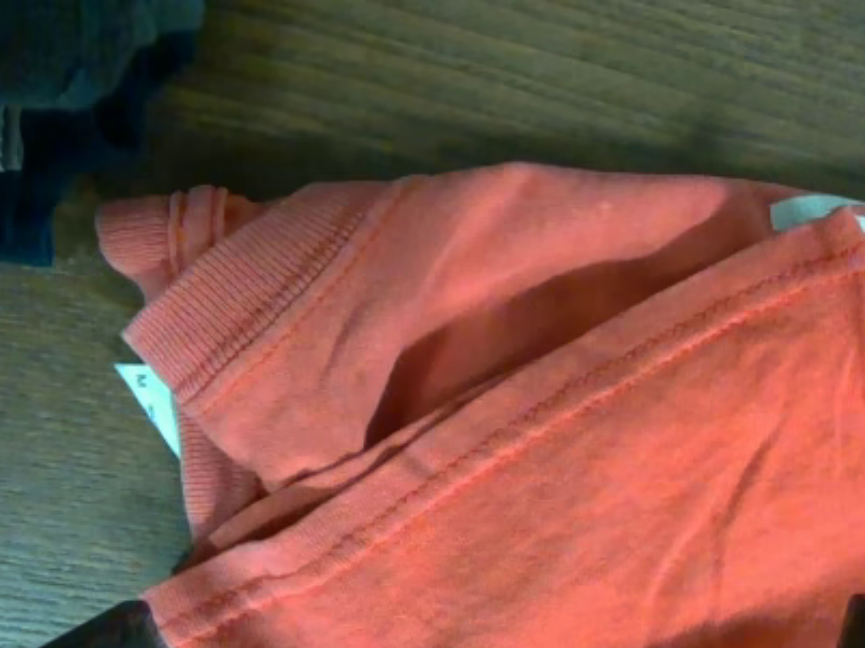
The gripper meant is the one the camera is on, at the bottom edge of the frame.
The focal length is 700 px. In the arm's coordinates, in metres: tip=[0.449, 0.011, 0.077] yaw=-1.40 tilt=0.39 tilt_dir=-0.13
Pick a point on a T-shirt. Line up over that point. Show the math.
T-shirt: at (612, 412)
Going straight down, the gripper lands at: (466, 516)
Gap right in the image ≈ 0.032 m
Gap up in the image ≈ 0.024 m
Image right, in the arm's axes = (cos(yaw), sin(yaw)) = (cos(-1.40), sin(-1.40)) = (0.170, -0.985)
Image up, in the arm's axes = (-sin(yaw), cos(yaw)) = (0.985, 0.170)
Move = gap right * image right + gap up * image up = 0.032 * (0.170, -0.985) + 0.024 * (0.985, 0.170) = (0.029, -0.027) m
Target = tip + move = (0.449, 0.011) + (0.029, -0.027) = (0.478, -0.016) m
Length of the move = sqrt(0.029^2 + (-0.027)^2) = 0.040 m
Lined up before moving (within 0.02 m)? 0.040 >= 0.02, so no
